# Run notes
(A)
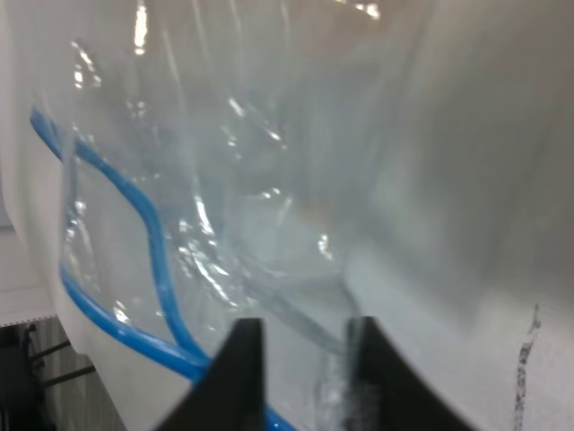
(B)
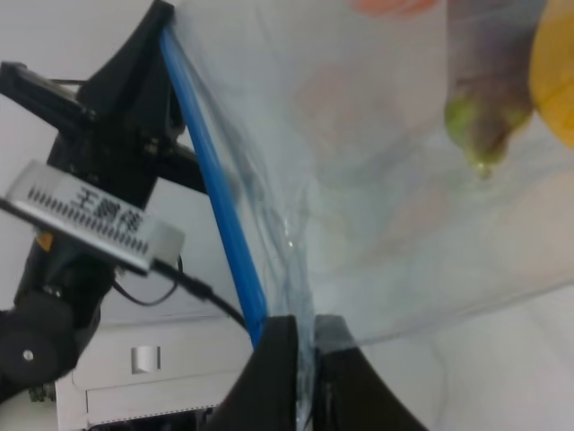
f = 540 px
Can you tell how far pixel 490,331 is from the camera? 31.3 centimetres
